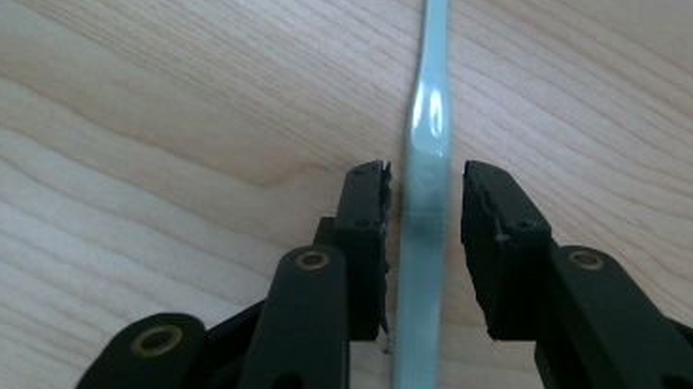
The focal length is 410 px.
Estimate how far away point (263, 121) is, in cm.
11.3
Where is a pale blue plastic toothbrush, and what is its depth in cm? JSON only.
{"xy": [427, 169], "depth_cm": 11.3}
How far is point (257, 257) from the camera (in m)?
0.117
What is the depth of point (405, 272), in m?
0.118
